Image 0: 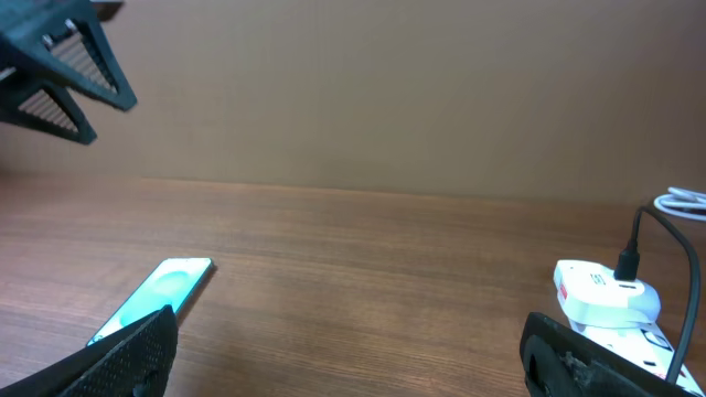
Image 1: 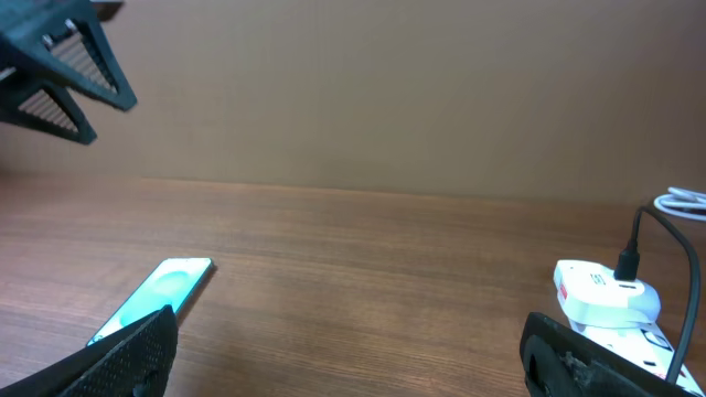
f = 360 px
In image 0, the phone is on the left.
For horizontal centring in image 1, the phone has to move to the right.
